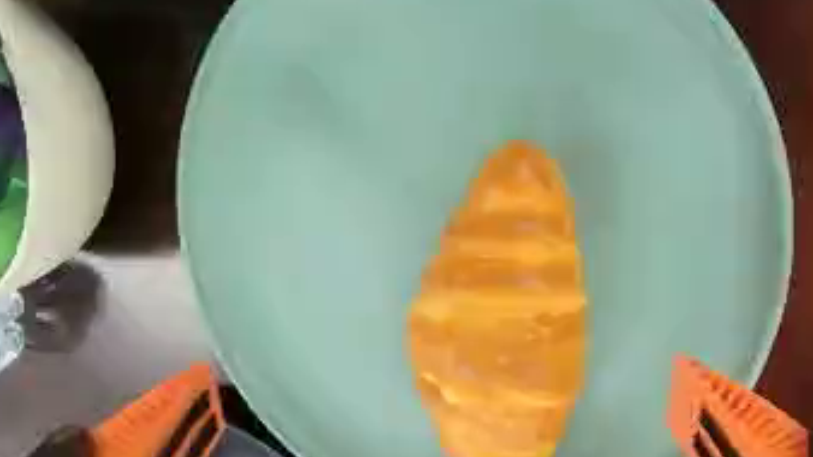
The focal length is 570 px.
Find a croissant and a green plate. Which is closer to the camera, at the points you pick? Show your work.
Croissant: pixel (496, 328), depth ≈ 19.3 cm
Green plate: pixel (304, 119), depth ≈ 24.2 cm
Comparison: 19.3 < 24.2
Closer: croissant
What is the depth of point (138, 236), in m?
0.31
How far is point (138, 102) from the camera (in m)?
0.29
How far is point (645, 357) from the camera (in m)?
0.21
